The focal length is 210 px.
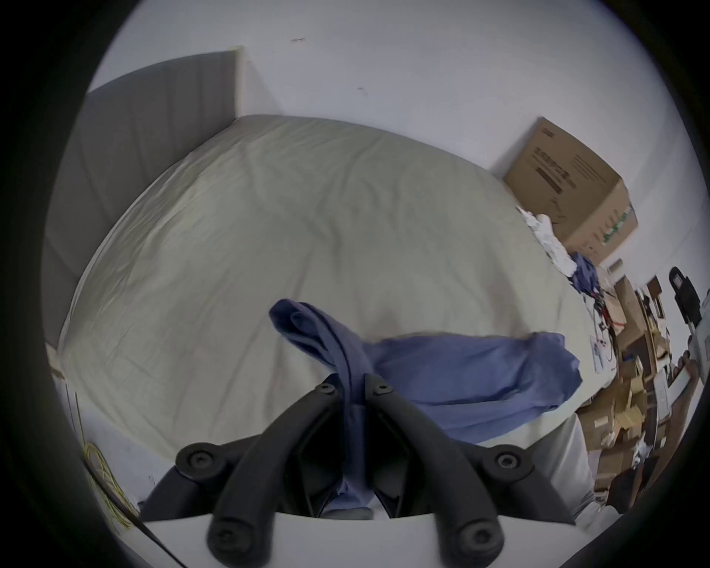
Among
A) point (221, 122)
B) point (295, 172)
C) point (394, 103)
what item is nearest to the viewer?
point (295, 172)

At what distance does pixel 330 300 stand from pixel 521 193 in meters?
1.182

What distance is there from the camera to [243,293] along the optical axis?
271 millimetres

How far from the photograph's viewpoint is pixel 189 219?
1.032 ft

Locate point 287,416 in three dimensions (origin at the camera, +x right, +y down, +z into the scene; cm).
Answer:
(-2.6, 5.0, 6.7)

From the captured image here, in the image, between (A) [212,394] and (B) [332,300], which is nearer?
(A) [212,394]

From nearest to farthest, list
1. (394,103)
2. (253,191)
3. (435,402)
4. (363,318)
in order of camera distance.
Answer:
(435,402) < (363,318) < (253,191) < (394,103)

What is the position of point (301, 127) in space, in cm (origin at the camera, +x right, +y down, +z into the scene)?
(-21.0, -61.0, 64.9)

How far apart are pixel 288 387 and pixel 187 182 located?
527 millimetres

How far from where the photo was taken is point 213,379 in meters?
0.201

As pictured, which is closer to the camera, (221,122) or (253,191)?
(253,191)

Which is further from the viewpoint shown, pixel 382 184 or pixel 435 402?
pixel 382 184

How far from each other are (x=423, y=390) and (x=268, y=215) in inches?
15.12

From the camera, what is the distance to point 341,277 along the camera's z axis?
0.322 meters

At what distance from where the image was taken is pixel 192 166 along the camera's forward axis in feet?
1.347

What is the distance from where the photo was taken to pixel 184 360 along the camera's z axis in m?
0.200

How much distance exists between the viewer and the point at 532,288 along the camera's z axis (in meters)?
0.439

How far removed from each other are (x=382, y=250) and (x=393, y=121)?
847mm

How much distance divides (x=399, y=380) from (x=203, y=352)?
252 millimetres

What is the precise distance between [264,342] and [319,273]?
0.131 metres

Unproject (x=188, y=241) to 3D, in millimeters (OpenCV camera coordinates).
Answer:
(-295, -76, 290)

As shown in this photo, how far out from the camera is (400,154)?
0.656m

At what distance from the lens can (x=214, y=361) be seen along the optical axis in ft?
0.699
